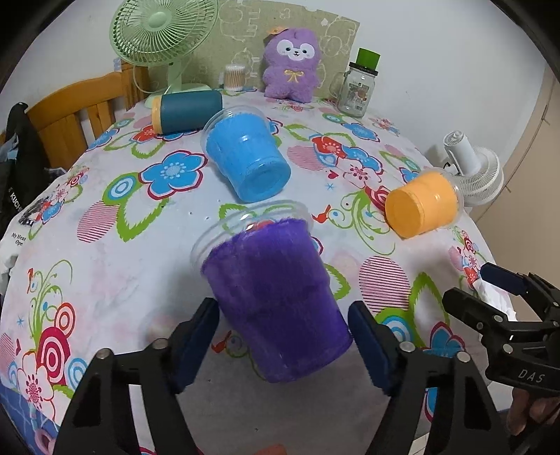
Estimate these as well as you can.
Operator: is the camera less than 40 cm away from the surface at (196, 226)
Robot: Yes.
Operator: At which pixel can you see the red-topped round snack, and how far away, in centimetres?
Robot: I can't find the red-topped round snack in this picture.
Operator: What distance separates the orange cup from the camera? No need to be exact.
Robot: 17 cm.
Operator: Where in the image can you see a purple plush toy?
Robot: (292, 65)
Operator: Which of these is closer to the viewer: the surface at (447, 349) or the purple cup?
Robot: The purple cup.
